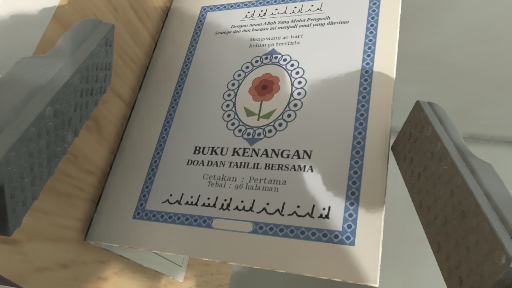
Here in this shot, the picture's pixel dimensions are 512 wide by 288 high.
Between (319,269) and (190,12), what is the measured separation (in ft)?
0.509

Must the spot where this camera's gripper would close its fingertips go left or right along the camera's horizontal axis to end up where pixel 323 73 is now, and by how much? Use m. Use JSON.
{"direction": "right", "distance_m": 0.026}

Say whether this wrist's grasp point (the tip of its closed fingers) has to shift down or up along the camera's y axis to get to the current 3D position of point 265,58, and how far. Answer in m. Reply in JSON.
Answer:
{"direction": "up", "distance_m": 0.022}

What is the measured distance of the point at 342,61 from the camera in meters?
0.181

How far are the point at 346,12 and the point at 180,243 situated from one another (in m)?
0.125

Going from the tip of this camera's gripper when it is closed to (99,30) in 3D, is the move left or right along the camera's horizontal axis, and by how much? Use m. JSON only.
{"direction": "left", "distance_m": 0.050}

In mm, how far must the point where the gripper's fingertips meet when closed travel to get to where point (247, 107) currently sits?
43

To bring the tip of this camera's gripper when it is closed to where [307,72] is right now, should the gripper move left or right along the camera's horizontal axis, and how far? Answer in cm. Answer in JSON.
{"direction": "right", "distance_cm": 2.0}

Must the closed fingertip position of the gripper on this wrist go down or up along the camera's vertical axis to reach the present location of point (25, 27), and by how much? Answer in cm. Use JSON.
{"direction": "up", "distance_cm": 2.2}

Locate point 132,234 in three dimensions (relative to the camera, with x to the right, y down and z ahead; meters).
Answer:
(-0.052, 0.038, 0.178)

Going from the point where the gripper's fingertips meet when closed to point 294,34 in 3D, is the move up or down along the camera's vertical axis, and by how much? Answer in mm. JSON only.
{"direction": "up", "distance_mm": 33}

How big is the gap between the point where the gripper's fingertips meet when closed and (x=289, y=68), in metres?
0.048

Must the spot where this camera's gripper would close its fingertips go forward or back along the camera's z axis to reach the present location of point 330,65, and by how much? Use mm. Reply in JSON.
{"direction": "forward", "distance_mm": 37}

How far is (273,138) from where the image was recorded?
6.91 inches

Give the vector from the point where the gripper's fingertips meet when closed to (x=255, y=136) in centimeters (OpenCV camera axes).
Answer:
(-0.3, 1.5, 3.4)

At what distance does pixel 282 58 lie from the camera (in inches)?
7.61

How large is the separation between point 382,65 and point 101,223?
13.9 centimetres

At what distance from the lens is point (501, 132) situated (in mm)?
1224

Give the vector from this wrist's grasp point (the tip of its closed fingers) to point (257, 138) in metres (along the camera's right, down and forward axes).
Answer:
(-0.002, 0.016, 0.033)

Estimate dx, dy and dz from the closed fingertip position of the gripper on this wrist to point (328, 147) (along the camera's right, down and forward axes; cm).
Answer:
(2.5, 2.0, 2.0)
